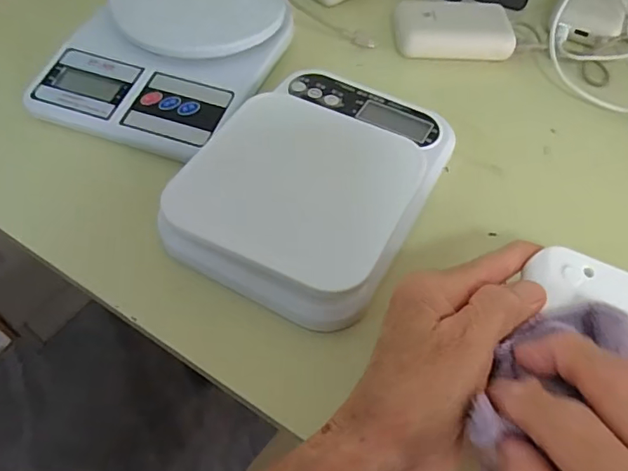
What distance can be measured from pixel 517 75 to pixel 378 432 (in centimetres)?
35.7

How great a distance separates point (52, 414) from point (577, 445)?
105.5 centimetres

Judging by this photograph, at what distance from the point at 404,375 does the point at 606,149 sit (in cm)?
28.8

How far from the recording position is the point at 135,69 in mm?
395

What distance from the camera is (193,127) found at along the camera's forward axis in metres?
0.366

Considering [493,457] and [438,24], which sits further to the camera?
[438,24]

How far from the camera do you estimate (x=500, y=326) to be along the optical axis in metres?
0.219

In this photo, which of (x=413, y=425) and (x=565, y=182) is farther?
(x=565, y=182)

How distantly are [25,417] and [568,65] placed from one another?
1077 mm

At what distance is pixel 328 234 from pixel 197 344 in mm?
97

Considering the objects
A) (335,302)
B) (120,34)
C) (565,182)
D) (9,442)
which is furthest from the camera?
(9,442)

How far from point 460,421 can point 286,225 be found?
0.144 m

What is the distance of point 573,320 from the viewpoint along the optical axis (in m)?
0.235

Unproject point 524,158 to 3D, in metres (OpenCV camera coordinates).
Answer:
(0.163, -0.060, 0.382)

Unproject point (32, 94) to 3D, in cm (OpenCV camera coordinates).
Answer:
(-21.1, -10.6, 38.5)

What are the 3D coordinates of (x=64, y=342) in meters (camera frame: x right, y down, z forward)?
(-0.515, 0.221, 1.058)

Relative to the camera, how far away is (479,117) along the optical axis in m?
0.406

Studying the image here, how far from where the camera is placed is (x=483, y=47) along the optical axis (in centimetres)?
44.2

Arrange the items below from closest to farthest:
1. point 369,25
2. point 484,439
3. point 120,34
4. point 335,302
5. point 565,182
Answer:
1. point 484,439
2. point 335,302
3. point 565,182
4. point 120,34
5. point 369,25

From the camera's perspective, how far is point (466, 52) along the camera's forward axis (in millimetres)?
443

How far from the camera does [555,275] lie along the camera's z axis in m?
0.249

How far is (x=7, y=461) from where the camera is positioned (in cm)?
93.8

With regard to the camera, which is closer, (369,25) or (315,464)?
(315,464)
